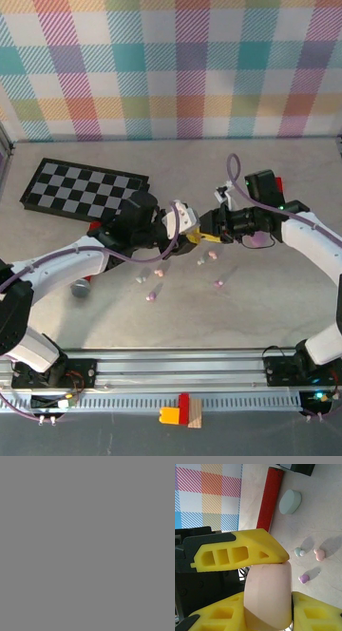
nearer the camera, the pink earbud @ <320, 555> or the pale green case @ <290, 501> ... the pink earbud
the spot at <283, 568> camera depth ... 8.1 cm
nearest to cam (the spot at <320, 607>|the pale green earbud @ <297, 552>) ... the spot at <320, 607>
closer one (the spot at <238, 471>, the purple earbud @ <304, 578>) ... the purple earbud @ <304, 578>
